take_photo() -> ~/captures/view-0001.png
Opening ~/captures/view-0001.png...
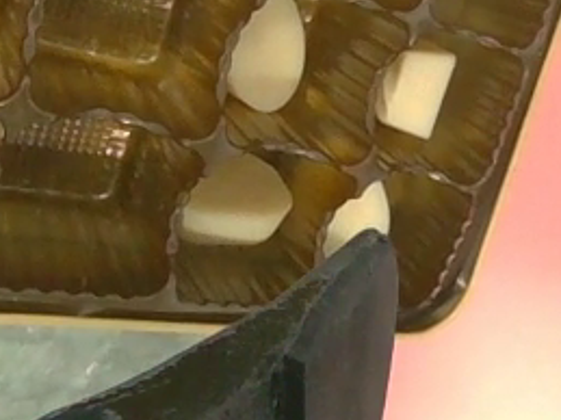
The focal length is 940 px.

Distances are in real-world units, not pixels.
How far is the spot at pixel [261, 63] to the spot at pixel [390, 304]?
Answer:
approx. 0.124 metres
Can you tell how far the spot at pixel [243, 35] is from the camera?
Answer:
approx. 0.246 metres
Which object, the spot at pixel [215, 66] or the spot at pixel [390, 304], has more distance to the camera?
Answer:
the spot at pixel [215, 66]
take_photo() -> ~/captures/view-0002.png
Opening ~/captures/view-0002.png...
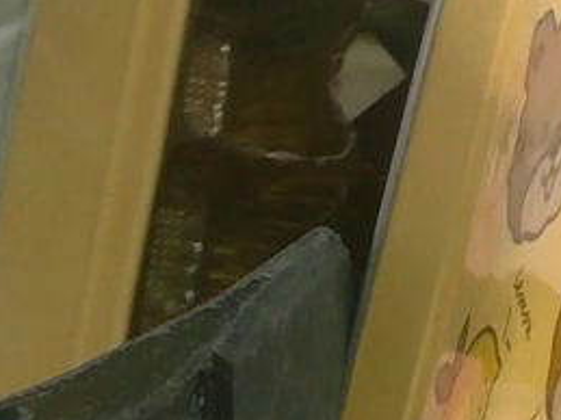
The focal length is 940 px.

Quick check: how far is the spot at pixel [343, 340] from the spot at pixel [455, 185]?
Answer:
approx. 0.029 metres
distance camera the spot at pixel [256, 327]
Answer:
approx. 0.107 metres
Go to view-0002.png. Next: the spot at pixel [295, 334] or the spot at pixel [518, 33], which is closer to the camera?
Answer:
the spot at pixel [295, 334]
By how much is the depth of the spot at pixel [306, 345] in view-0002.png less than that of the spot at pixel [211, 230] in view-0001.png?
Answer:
0.139 metres
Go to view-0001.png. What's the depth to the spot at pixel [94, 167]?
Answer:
approx. 0.273 metres
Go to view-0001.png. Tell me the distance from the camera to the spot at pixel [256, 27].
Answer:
approx. 0.246 metres
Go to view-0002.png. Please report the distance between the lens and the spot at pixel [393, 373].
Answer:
approx. 0.139 metres
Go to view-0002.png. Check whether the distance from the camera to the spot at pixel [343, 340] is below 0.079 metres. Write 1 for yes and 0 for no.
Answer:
0
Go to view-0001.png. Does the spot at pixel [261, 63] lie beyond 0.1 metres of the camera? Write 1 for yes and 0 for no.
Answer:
1
